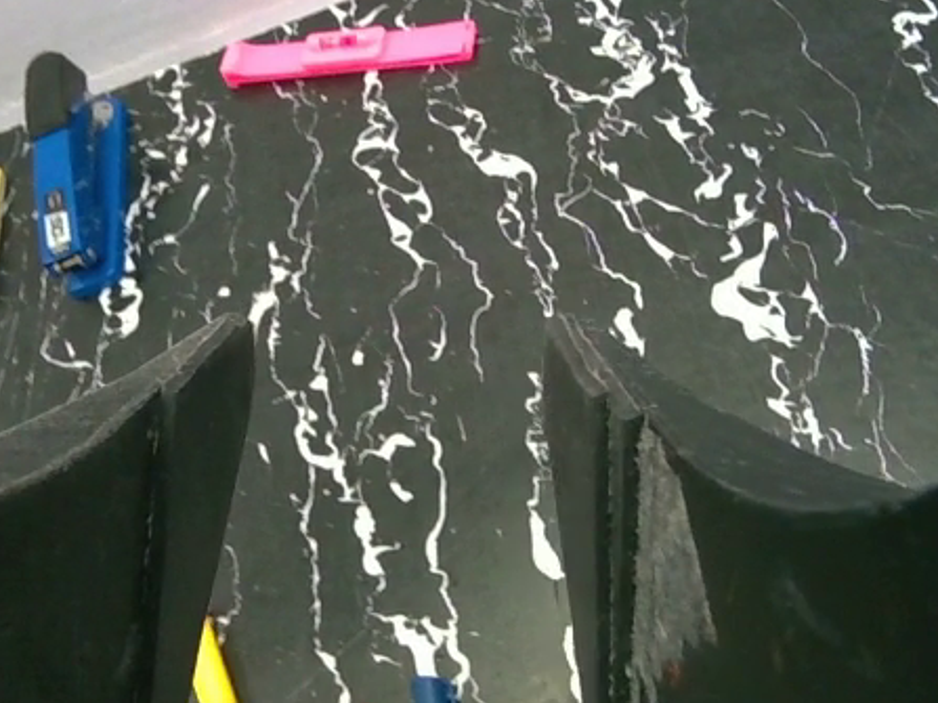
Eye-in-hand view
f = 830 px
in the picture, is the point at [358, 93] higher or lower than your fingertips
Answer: In the picture, the point at [358, 93] appears higher than the fingertips.
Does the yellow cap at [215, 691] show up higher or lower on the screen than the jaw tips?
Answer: In the image, the yellow cap at [215, 691] appears lower than the jaw tips.
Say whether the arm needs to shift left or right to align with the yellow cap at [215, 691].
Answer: Left, as far as I can tell.
